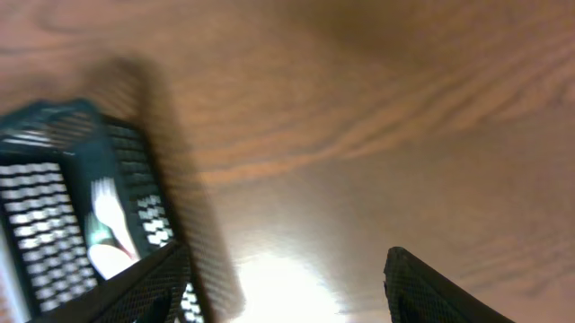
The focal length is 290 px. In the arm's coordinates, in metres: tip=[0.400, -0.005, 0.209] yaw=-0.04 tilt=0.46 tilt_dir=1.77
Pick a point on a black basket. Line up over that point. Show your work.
Black basket: pixel (68, 147)
Spot straight below the gripper: (309, 196)
Offset right in the picture ≈ -0.271 m
Offset up in the picture ≈ 0.051 m
Picture right, in the arm's axes = (cos(yaw), sin(yaw)) = (cos(-0.04), sin(-0.04)) = (0.999, -0.040)
Picture up, in the arm's axes = (-sin(yaw), cos(yaw)) = (0.040, 0.999)
Move = offset right * picture right + offset up * picture up = -0.271 * (0.999, -0.040) + 0.051 * (0.040, 0.999) = (-0.269, 0.062) m
New position = tip + move = (0.400, -0.005) + (-0.269, 0.062) = (0.131, 0.057) m
Distance to move = sqrt((-0.269)^2 + 0.062^2) = 0.276 m
Already lined up (within 0.02 m)? 0.276 >= 0.02, so no
